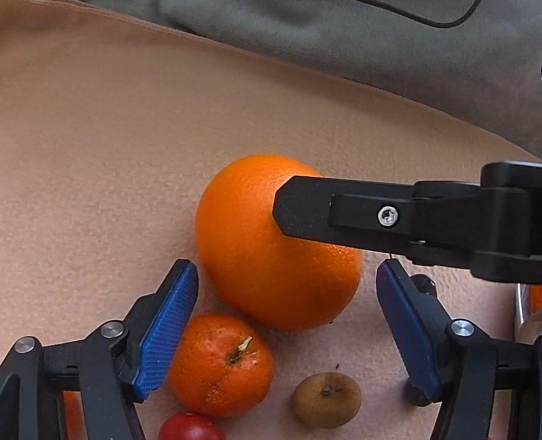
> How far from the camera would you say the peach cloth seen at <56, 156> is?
143 mm
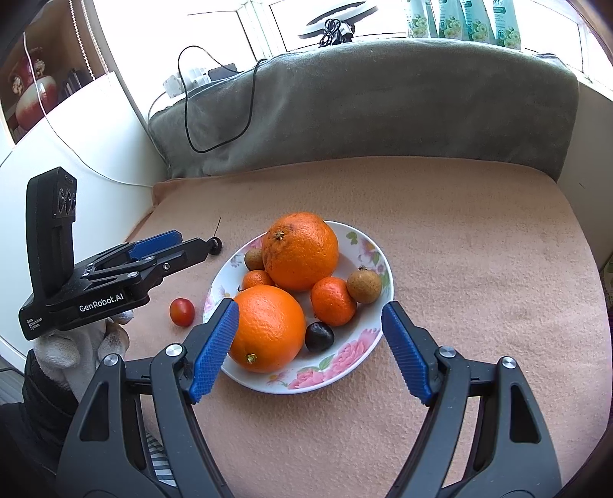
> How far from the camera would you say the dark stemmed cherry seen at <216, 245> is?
312 mm
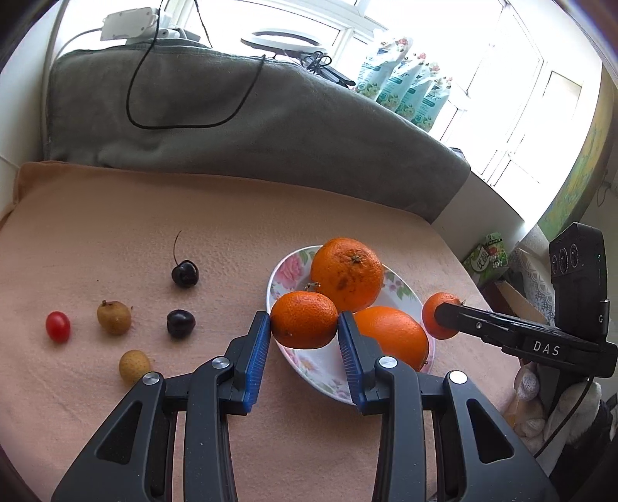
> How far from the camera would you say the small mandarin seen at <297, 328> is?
113 mm
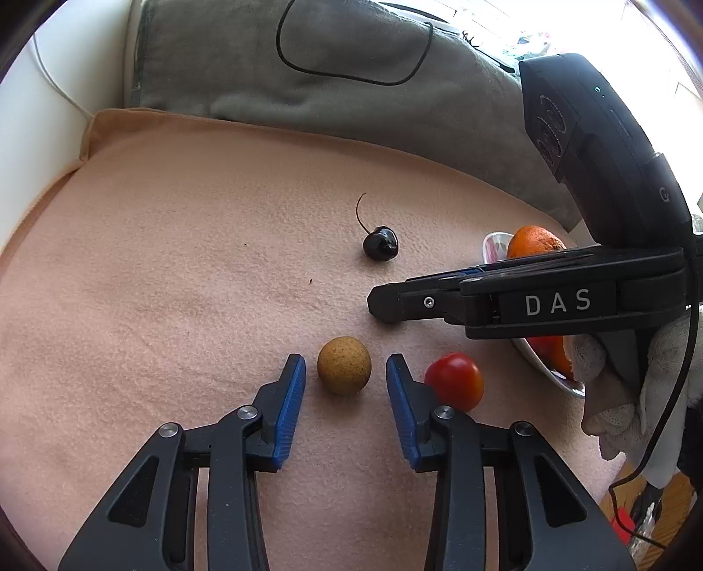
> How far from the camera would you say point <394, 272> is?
191 mm
